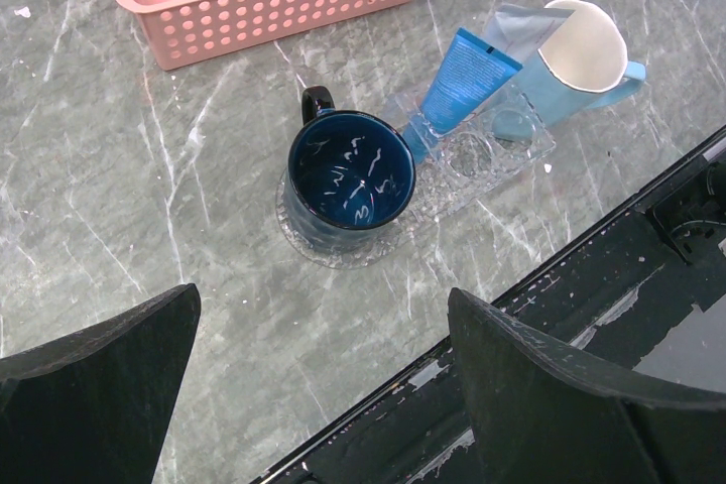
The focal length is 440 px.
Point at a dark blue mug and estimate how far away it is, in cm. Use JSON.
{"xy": [351, 163], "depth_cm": 35.7}
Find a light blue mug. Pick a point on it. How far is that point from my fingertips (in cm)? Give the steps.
Where the fingertips would meet: pixel (321, 296), depth ≈ 14.9 cm
Light blue mug: pixel (580, 75), depth ≈ 36.9 cm
Ahead = object depth − fingertip depth = 36.9 − 14.9 = 22.0 cm
Right of the fingertips ≈ 21.2 cm
Down from the fingertips ≈ -16.3 cm
Straight-line distance = √(ahead² + right² + down²) = √(22.0² + 21.2² + (-16.3)²) = 34.6 cm
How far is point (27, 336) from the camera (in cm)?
31.5
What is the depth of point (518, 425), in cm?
9.1
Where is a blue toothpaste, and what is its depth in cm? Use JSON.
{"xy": [475, 71], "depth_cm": 27.8}
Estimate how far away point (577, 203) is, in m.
0.43
